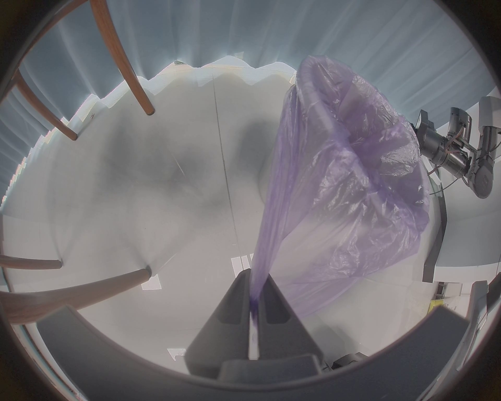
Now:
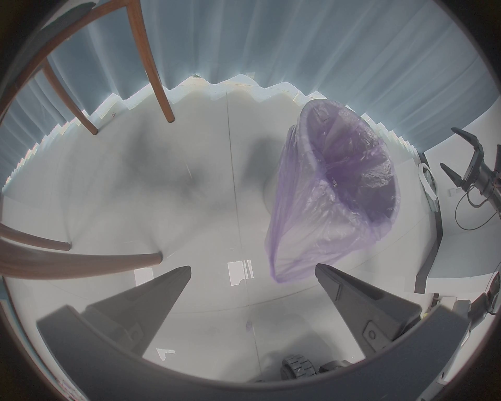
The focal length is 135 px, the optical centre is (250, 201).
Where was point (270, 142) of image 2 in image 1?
[265, 125]
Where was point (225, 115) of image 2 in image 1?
[212, 100]
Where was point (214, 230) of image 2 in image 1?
[207, 231]
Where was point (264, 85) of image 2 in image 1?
[255, 65]
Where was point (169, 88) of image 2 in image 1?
[148, 78]
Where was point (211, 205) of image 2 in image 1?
[202, 203]
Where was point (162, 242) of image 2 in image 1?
[152, 251]
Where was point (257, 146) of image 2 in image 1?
[250, 131]
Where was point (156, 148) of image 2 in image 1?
[138, 145]
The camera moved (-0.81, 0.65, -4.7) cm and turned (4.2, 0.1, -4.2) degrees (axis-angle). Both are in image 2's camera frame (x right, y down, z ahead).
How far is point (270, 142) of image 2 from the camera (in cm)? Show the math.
Match in image 1: (265, 125)
Lens distortion: too large to triangulate
Estimated depth ≈ 41.5 cm
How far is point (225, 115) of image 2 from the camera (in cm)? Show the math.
Match in image 1: (212, 100)
Lens distortion: too large to triangulate
Estimated depth ≈ 40.5 cm
